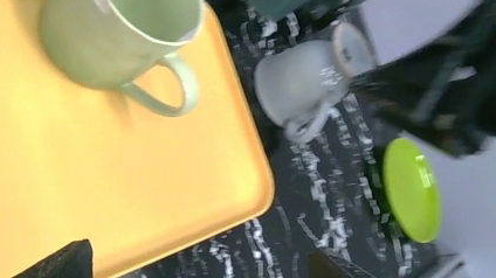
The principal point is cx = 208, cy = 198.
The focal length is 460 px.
With x forward, y left, z up as the camera axes, give the position of the mug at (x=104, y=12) relative to the gripper's fingertips in centimeters. (11.8, 5.9, 12.9)
Relative to the point where the closed fingertips meet, find the position of the handle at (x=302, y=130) along the camera axes x forward, y left, z up. Give the answer in centimeters. (33.1, -10.0, 9.1)
